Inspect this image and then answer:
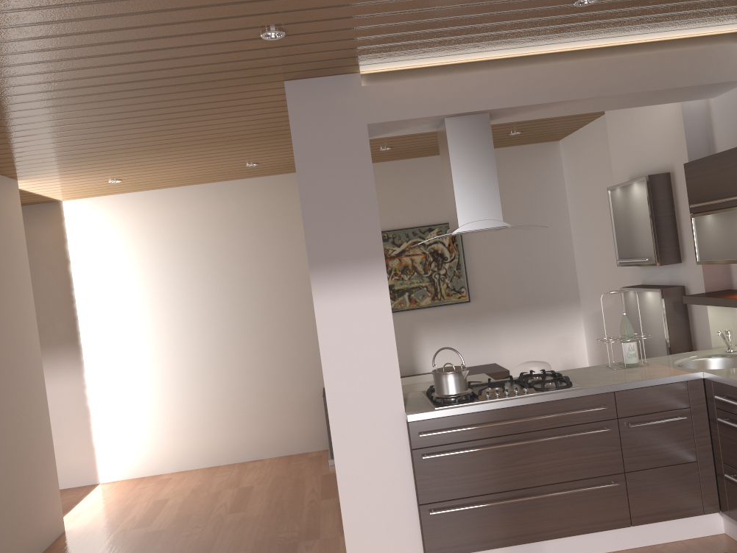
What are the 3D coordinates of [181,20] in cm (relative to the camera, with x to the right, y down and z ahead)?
(-71, -97, 247)

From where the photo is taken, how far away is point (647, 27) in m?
3.29

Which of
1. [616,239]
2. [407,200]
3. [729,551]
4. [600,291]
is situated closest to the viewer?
[729,551]

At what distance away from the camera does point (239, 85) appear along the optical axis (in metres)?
3.36

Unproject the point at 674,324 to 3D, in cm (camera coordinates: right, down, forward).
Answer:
(200, 31, 427)

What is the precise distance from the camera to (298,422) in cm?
632

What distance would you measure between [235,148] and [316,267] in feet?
6.11

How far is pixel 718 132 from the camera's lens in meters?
3.95

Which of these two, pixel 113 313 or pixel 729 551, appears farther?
pixel 113 313

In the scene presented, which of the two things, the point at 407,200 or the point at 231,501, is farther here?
the point at 407,200

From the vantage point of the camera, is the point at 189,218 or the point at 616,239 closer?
the point at 616,239

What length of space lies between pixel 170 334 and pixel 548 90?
4.27 m

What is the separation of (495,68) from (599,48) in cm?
59

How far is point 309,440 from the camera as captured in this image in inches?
249

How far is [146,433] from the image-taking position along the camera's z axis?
6.23m

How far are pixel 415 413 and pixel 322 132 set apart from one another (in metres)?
1.53

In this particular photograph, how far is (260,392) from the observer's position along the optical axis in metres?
6.30

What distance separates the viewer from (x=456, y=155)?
3523 millimetres

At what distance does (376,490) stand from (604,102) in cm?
247

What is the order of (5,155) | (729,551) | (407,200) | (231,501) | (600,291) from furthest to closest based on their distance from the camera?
(407,200) > (600,291) > (231,501) > (5,155) > (729,551)

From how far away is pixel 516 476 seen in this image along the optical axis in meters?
3.39

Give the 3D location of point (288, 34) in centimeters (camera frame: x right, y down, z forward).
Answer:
(-34, -102, 276)

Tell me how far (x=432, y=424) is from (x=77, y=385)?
4194 millimetres
